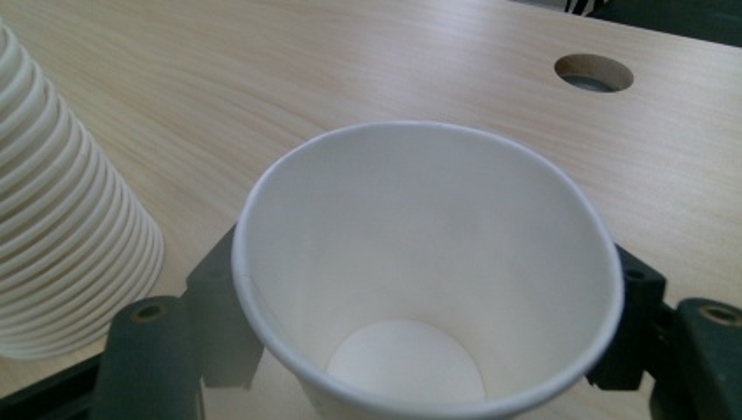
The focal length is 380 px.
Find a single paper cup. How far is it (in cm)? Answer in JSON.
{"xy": [429, 270], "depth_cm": 10.8}
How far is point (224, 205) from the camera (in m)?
0.188
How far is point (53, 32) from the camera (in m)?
0.325
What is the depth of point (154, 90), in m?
0.260
